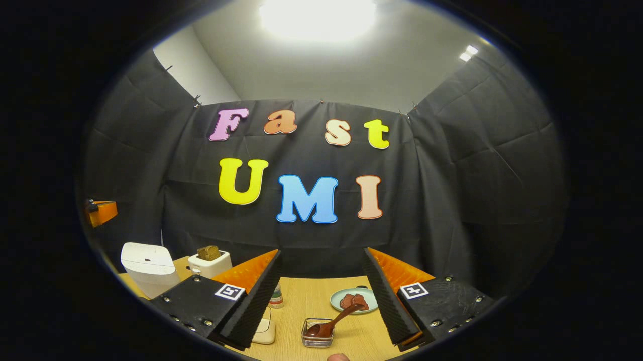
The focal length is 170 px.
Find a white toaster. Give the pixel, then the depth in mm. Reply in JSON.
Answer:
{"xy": [211, 263], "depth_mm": 445}

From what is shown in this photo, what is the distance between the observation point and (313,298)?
506 millimetres

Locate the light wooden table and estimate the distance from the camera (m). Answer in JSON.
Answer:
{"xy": [306, 296], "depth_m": 0.523}

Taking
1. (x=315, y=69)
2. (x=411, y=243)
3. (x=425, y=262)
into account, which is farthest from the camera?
(x=315, y=69)

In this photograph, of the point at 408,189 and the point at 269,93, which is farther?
the point at 269,93

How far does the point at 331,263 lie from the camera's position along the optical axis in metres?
0.854

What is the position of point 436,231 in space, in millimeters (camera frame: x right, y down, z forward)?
(647, 313, 712)

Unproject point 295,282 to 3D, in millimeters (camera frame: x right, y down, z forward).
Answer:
(-137, 555, 654)

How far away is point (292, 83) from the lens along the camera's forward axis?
219.5 centimetres

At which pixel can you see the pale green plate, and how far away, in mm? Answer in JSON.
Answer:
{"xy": [337, 300], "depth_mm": 474}

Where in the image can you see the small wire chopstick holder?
[309,340]

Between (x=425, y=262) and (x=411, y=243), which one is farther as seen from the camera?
(x=411, y=243)

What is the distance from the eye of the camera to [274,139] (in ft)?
3.340

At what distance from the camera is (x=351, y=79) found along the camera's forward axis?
1.954m

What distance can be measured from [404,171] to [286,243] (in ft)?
3.074

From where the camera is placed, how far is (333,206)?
95.0 cm

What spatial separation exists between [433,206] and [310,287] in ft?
2.780

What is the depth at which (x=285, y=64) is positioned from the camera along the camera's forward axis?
5.858 feet

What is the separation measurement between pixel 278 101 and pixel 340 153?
0.687 metres

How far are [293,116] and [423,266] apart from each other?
141.7cm

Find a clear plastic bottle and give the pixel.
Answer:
[276,297]

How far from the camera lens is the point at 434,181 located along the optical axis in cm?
84.3
